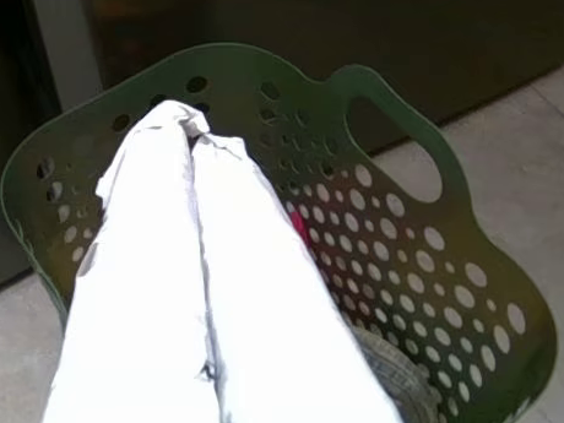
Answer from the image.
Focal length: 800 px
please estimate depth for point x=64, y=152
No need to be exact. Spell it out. sixty-four centimetres
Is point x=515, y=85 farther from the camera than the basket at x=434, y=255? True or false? true
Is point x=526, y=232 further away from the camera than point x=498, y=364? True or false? true
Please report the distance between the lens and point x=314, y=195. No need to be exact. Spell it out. seventy-two centimetres
